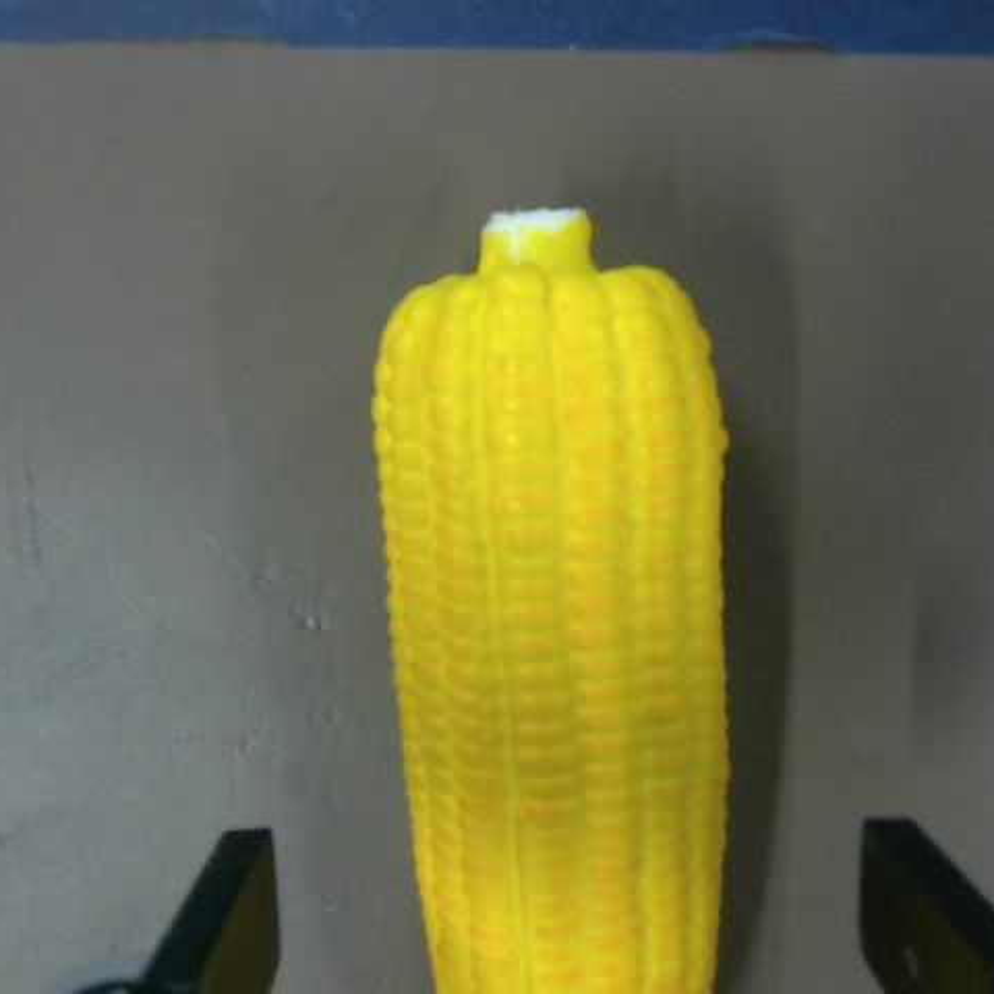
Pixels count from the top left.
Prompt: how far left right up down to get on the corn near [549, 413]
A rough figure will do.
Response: Left 0cm, then up 7cm

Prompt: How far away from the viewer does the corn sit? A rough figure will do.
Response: 12cm

